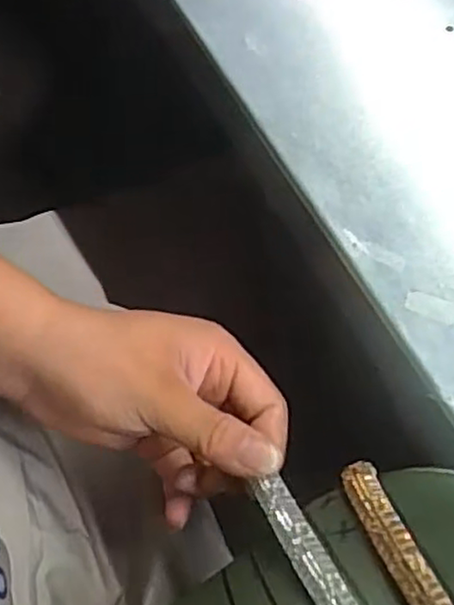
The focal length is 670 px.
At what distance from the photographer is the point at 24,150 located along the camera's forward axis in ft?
4.69

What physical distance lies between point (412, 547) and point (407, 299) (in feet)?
0.31

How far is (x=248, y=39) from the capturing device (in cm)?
32.3

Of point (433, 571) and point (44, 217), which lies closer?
point (433, 571)

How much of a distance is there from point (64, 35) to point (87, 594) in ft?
3.96

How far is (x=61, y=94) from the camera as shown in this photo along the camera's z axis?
1361 millimetres

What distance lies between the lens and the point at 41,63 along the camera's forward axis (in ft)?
4.32

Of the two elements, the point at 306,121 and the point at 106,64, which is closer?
the point at 306,121

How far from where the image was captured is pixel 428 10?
1.088 ft

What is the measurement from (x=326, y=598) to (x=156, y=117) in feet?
4.18

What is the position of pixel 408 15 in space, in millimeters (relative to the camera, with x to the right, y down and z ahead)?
(93, -147, 332)

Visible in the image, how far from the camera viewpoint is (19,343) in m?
0.30

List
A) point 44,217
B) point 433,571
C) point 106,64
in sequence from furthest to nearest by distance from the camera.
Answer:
point 106,64
point 44,217
point 433,571

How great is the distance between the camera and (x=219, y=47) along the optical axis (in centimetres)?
32.1

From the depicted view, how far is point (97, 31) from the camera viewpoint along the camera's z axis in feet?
4.26

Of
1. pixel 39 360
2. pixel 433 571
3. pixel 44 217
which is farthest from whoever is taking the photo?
pixel 44 217

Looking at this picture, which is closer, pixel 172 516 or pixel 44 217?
pixel 172 516

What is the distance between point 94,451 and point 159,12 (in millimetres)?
1091

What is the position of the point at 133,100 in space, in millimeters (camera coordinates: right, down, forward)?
(-200, -434, 1385)

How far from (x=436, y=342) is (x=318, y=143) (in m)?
0.10

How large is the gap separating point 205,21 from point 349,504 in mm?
235

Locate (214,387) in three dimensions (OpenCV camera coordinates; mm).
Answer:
(-7, 39, 330)

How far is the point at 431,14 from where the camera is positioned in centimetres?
33.0
